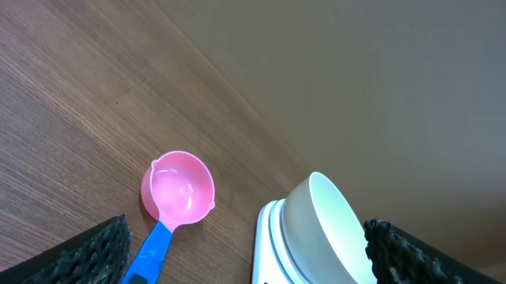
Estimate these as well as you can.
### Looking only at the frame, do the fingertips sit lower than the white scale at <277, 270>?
no

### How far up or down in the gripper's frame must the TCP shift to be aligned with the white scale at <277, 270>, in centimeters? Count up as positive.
-21

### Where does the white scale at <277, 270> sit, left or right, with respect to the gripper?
right

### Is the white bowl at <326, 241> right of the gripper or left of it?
right

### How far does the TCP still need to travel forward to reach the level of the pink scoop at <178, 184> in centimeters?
16

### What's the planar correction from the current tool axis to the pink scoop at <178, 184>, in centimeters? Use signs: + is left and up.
8, -9

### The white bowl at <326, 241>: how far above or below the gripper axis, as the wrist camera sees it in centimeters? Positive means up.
-15

